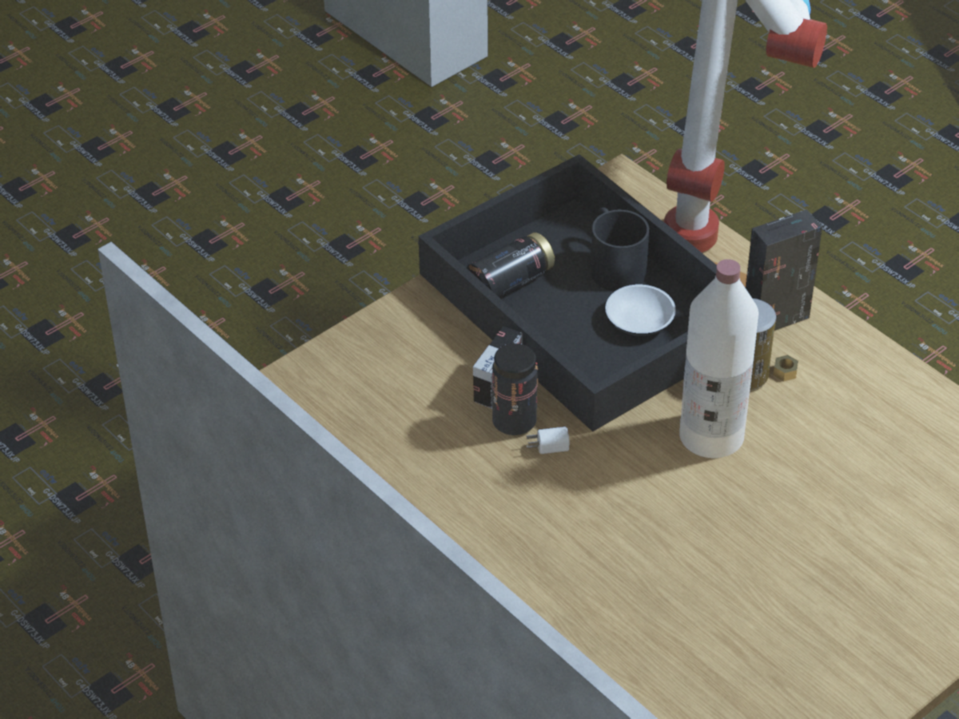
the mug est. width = 8 cm
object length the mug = 12 cm
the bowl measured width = 10 cm
